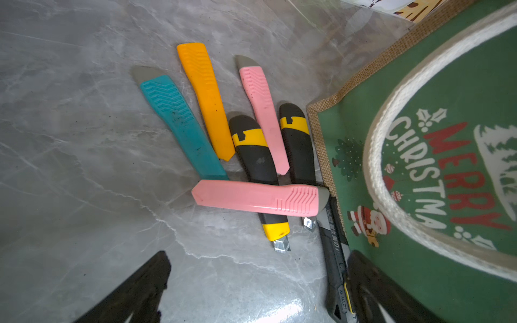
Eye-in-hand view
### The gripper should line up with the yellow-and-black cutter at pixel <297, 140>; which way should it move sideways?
Right.

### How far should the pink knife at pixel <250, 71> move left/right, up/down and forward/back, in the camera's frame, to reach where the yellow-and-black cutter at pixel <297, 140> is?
6.2 cm right, 8.7 cm down, 0.1 cm back.

